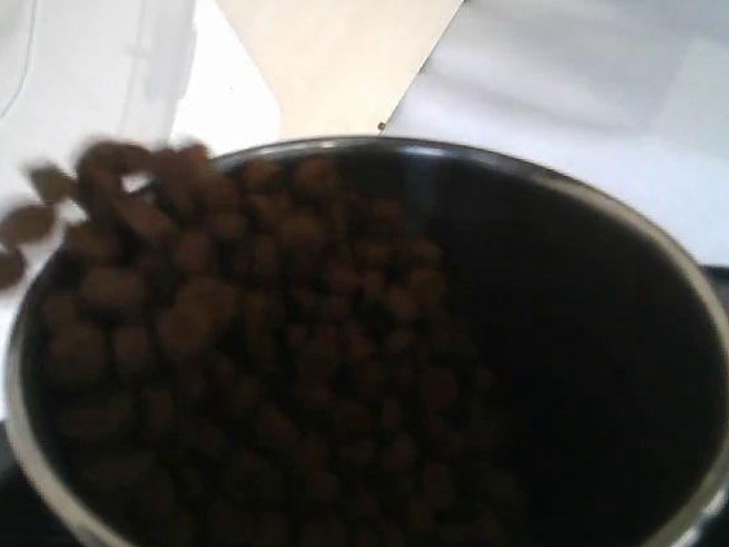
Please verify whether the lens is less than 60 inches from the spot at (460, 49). Yes
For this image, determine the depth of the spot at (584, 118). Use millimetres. Around 595 millimetres
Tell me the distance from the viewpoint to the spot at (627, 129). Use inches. Around 22.8 inches
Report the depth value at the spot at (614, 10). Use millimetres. Around 638 millimetres
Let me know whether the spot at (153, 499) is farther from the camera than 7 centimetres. Yes
